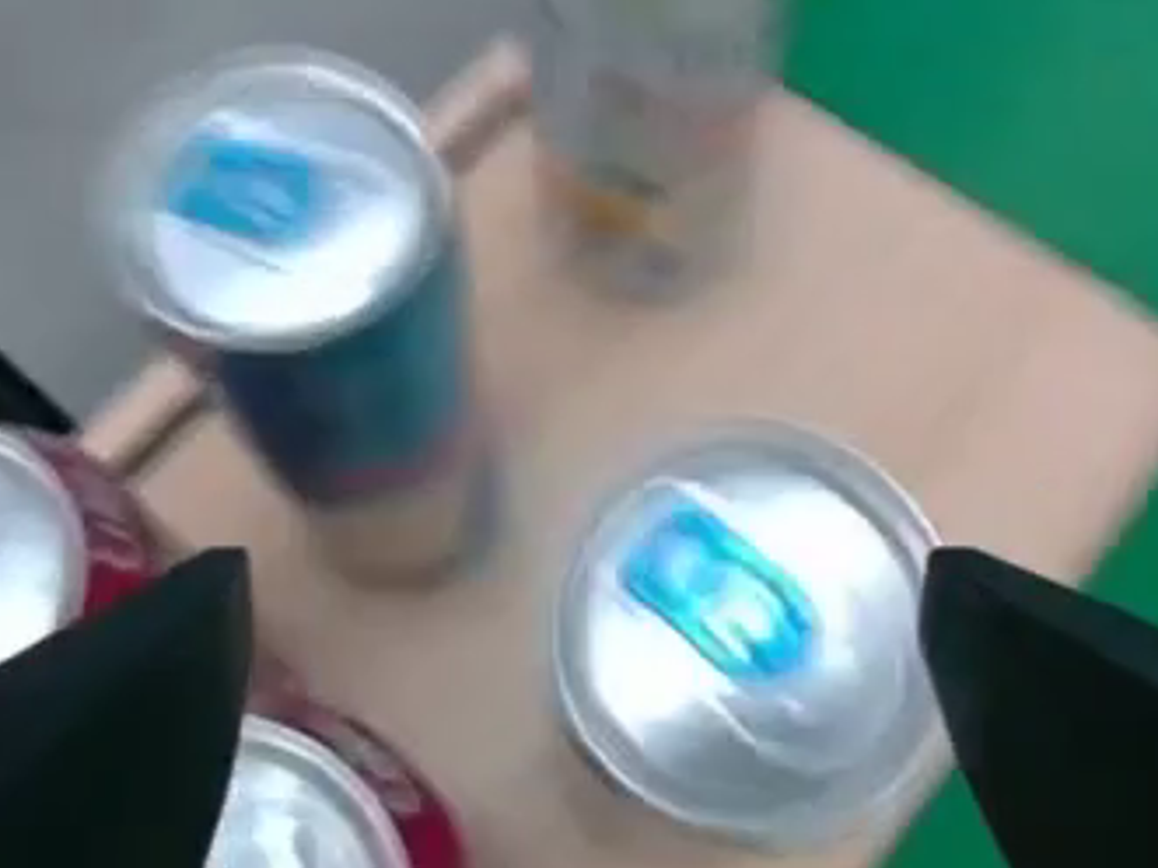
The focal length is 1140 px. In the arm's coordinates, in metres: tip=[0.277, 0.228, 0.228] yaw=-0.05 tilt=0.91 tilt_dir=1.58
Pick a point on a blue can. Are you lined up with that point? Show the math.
Blue can: pixel (746, 642)
Going straight down, the gripper lands at: (591, 706)
Gap right in the image ≈ 0.019 m
Gap up in the image ≈ 0.007 m
Image right, in the arm's axes = (cos(yaw), sin(yaw)) = (cos(-0.05), sin(-0.05)) = (0.999, -0.050)
Image up, in the arm's axes = (-sin(yaw), cos(yaw)) = (0.050, 0.999)
Move = gap right × image right + gap up × image up = 0.019 × (0.999, -0.050) + 0.007 × (0.050, 0.999) = (0.019, 0.006) m
Goal = tip + move = (0.277, 0.228) + (0.019, 0.006) = (0.296, 0.234) m
Distance to move = √(0.019² + 0.006²) = 0.01992 m
Lined up (within 0.02 m)? 0.01992 < 0.02, so yes
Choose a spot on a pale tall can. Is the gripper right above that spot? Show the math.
Pale tall can: pixel (648, 8)
Going straight down, the gripper lands at: (591, 706)
Gap right in the image ≈ 0.016 m
Gap up in the image ≈ 0.127 m
Image right, in the arm's axes = (cos(yaw), sin(yaw)) = (cos(-0.05), sin(-0.05)) = (0.999, -0.050)
Image up, in the arm's axes = (-sin(yaw), cos(yaw)) = (0.050, 0.999)
Move = gap right × image right + gap up × image up = 0.016 × (0.999, -0.050) + 0.127 × (0.050, 0.999) = (0.022, 0.126) m
Goal = tip + move = (0.277, 0.228) + (0.022, 0.126) = (0.299, 0.354) m
Distance to move = √(0.022² + 0.126²) = 0.128 m
Lined up (within 0.02 m)? 0.128 ≥ 0.02, so no
